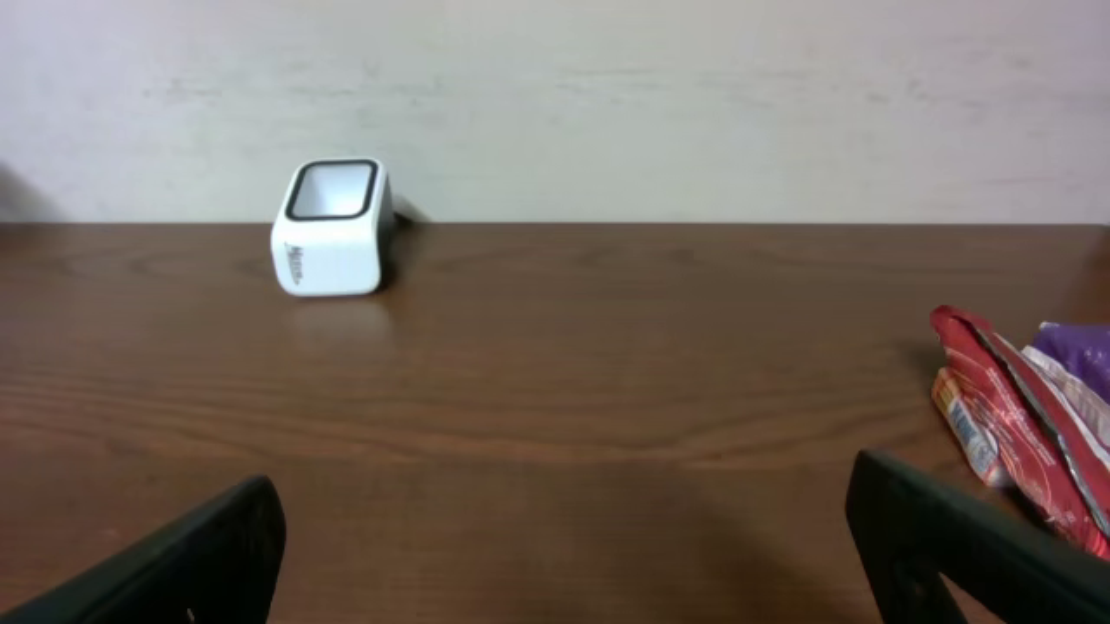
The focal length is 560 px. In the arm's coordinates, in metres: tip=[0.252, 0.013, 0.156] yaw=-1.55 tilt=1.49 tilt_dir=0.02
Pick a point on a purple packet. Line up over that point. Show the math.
Purple packet: at (1072, 344)
Where the gripper would land: below the picture
Gap right in the picture ~ 0.301 m
Gap up in the picture ~ 0.212 m
Picture right, in the arm's axes = (cos(yaw), sin(yaw)) = (cos(-1.55), sin(-1.55)) = (0.021, -1.000)
Picture up, in the arm's axes = (-sin(yaw), cos(yaw)) = (1.000, 0.021)
Move = gap right * picture right + gap up * picture up = 0.301 * (0.021, -1.000) + 0.212 * (1.000, 0.021) = (0.218, -0.297) m
Target = tip + move = (0.252, 0.013) + (0.218, -0.297) = (0.470, -0.284) m
Distance to move = sqrt(0.218**2 + (-0.297)**2) = 0.368 m
Already lined up (within 0.02 m)? 0.368 >= 0.02, so no
